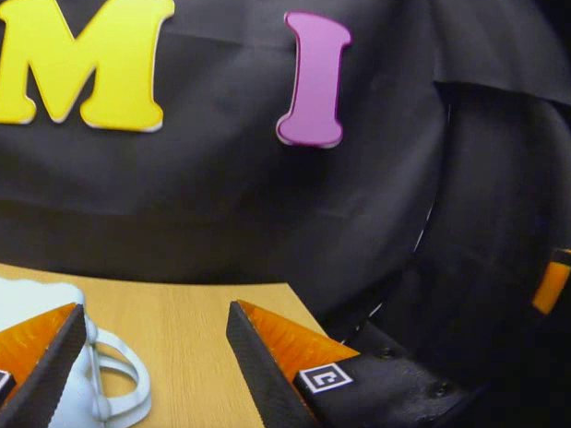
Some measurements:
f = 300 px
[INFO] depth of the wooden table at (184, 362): 17.5 inches.
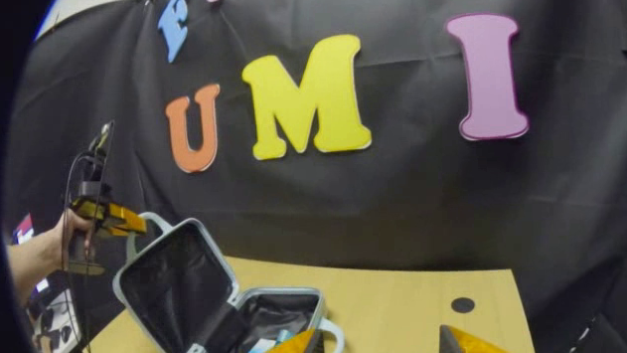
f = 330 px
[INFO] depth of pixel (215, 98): 34.7 inches.
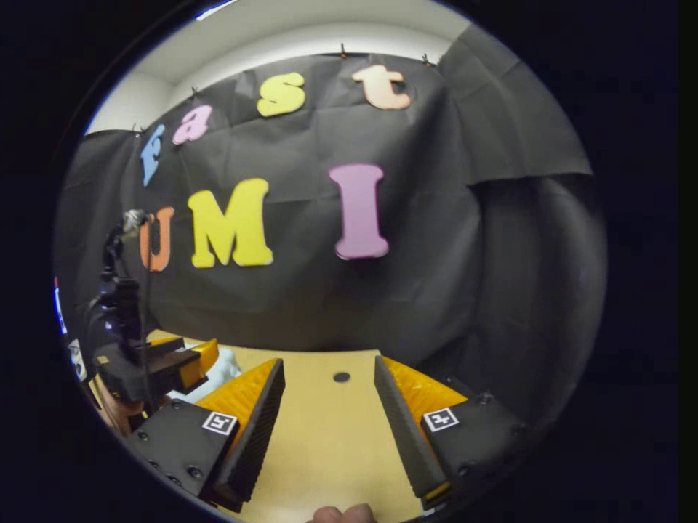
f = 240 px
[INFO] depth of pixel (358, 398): 21.7 inches.
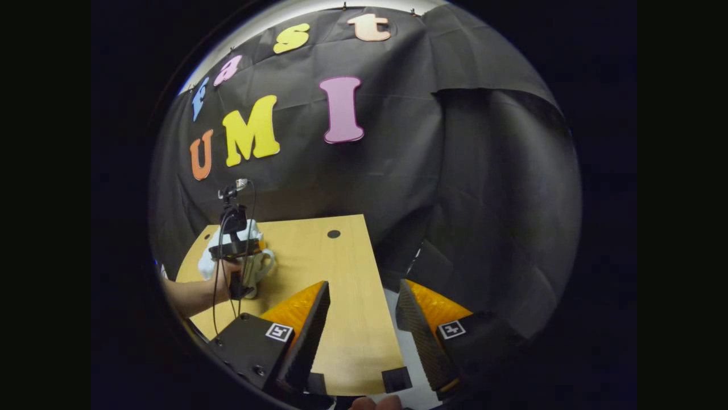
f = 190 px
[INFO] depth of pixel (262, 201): 32.1 inches.
